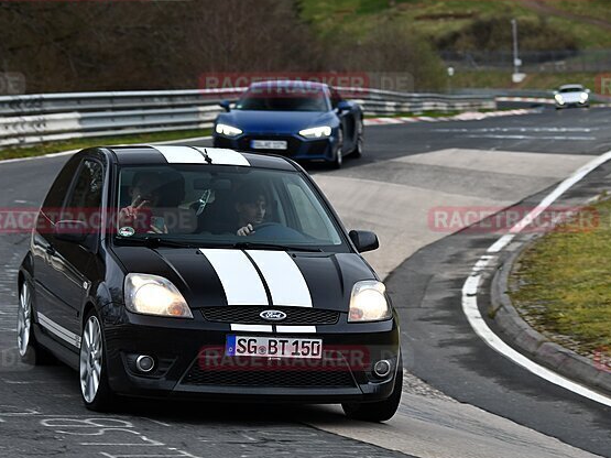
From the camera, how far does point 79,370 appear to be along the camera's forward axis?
17.3 meters

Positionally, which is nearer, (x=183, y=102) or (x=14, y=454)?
(x=14, y=454)

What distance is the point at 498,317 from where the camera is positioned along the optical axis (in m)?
28.2

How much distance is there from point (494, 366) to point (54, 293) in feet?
19.7

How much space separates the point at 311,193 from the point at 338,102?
3216 centimetres

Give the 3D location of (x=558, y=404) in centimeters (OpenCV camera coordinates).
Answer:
(187, 130, 2113)

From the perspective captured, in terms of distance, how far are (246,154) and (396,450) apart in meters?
5.06

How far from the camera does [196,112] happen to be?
66.8 meters

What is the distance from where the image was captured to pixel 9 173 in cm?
4686

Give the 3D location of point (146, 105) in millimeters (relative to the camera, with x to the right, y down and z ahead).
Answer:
(-3547, -2771, 63991)

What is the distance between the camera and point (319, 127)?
48.3 meters

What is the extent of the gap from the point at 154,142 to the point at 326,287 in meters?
42.4

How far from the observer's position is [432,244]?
3781 centimetres

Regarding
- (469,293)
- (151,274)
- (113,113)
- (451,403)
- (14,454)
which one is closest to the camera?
(14,454)

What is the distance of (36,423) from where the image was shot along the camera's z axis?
51.4 feet

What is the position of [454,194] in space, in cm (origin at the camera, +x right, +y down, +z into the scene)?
(234, -55, 4506)

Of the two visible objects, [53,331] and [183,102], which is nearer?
[53,331]

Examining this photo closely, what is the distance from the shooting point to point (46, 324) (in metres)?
19.3

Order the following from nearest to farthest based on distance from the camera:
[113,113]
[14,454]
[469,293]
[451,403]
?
1. [14,454]
2. [451,403]
3. [469,293]
4. [113,113]

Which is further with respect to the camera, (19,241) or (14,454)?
(19,241)

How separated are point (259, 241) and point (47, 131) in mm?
40249

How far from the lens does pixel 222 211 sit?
18470mm

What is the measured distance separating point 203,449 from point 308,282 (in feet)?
7.79
